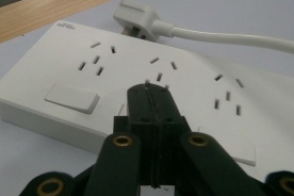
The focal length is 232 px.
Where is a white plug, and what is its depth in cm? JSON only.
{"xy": [139, 17], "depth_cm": 17.9}
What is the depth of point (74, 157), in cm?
13.9
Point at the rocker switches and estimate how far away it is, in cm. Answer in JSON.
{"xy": [73, 97], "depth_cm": 13.3}
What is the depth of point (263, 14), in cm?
25.6
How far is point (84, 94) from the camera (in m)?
0.134
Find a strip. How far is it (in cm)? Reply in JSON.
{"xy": [120, 69], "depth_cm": 15.2}
